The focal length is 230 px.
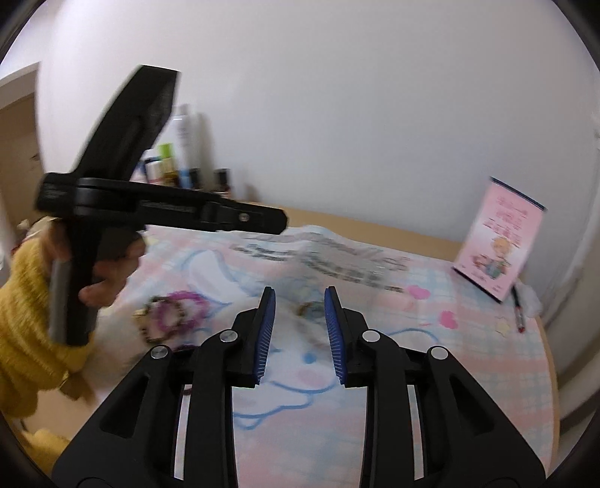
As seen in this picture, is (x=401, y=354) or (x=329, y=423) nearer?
(x=401, y=354)

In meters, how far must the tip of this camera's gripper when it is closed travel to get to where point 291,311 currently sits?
0.136

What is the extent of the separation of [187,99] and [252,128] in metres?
0.213

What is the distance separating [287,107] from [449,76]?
1.029 feet

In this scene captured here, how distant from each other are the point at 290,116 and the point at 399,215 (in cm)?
28.8

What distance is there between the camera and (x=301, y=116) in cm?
39.7

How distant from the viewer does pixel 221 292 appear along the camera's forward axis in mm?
284

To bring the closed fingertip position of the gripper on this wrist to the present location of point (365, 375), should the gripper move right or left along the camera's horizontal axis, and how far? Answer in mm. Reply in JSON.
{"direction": "right", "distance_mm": 21}

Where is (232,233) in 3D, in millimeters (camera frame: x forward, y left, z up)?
(398, 118, 7)

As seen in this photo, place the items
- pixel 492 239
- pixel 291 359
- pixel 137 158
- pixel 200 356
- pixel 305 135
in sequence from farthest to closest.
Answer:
pixel 305 135 > pixel 492 239 > pixel 291 359 > pixel 137 158 > pixel 200 356

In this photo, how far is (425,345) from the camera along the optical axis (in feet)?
0.685

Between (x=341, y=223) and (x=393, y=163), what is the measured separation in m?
0.152

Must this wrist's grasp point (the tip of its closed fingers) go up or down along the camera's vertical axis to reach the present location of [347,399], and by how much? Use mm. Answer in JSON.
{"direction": "down", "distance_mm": 113}

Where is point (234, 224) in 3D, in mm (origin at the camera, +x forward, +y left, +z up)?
(137, 39, 8)

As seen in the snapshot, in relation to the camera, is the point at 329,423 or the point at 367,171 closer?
the point at 329,423

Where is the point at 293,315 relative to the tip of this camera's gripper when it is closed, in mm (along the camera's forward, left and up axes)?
(122, 8, -52)

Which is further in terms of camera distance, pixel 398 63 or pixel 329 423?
pixel 398 63

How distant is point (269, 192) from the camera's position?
0.511 metres

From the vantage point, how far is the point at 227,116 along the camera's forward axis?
0.446 metres

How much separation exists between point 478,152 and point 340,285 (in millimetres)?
344

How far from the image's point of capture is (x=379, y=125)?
356 mm

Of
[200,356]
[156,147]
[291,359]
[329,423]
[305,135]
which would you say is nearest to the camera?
[200,356]

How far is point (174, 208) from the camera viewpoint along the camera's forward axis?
0.101 m

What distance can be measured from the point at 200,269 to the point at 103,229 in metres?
0.230

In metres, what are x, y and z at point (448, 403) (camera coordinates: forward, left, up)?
(0.042, -0.043, -0.047)

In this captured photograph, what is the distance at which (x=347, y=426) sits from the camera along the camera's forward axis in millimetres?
148

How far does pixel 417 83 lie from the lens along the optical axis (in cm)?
28.9
